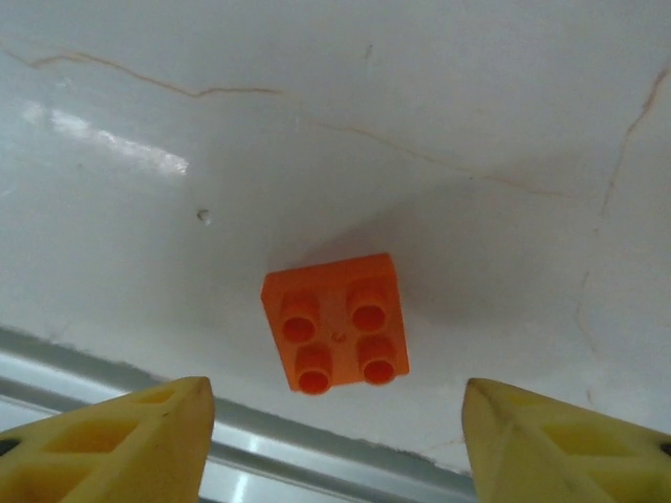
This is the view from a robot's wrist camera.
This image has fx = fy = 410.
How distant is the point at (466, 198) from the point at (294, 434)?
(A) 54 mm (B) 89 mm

B

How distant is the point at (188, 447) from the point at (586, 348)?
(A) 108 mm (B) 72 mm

A

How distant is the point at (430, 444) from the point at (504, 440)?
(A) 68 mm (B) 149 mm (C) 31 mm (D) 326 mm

A

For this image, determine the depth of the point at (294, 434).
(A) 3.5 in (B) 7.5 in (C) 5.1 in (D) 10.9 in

C

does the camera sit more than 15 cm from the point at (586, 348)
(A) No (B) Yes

A

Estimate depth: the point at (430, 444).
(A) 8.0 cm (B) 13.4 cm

B

